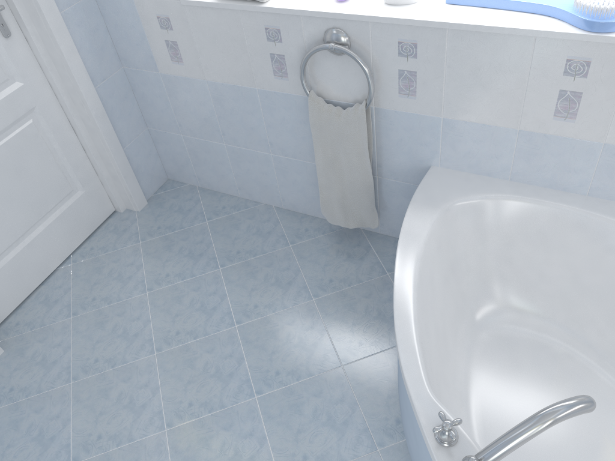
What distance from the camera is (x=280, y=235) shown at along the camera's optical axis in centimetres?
249

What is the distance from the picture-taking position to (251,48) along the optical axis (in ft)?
6.63

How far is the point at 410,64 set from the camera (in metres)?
1.76

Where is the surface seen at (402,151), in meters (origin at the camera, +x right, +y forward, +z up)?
(0.36, 2.03, 0.30)

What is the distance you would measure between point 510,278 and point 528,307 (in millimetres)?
124

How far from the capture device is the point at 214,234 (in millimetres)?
2550

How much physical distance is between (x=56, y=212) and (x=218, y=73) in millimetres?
1000

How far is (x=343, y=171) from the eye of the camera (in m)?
2.15

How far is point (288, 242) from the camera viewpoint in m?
2.45

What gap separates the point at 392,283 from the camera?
221 centimetres

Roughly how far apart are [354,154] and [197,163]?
965 millimetres

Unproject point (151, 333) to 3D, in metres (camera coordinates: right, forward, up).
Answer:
(-0.64, 2.18, -0.42)

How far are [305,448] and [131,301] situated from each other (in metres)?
1.02

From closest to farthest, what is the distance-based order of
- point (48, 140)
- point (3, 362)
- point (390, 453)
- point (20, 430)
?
point (390, 453) < point (20, 430) < point (3, 362) < point (48, 140)

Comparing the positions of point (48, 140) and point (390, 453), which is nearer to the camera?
point (390, 453)

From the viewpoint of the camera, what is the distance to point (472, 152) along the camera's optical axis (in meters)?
1.89

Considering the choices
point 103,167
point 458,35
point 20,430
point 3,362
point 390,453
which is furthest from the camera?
point 103,167

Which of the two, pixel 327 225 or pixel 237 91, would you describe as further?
pixel 327 225

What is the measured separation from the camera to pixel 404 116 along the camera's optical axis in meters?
1.91

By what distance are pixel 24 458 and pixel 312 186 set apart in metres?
1.52

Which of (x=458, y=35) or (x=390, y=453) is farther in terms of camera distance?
(x=390, y=453)

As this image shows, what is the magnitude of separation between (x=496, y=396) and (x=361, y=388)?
0.45 metres

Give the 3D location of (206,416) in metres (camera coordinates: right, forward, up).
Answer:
(-0.36, 1.90, -0.66)
